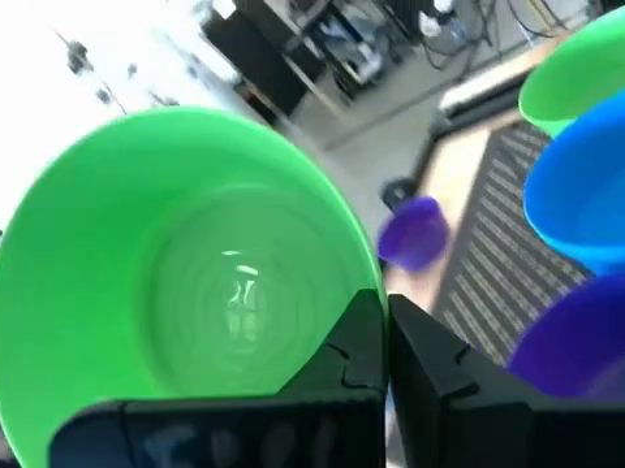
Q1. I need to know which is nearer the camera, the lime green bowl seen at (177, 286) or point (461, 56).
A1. Pretty sure it's the lime green bowl seen at (177, 286).

